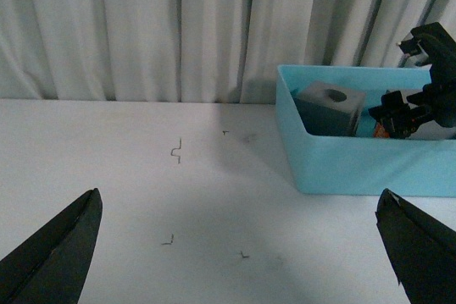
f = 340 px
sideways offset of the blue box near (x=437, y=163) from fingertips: Right by 29.4 cm.
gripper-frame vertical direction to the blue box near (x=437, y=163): Down.
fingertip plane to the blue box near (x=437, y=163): 26.8 cm.
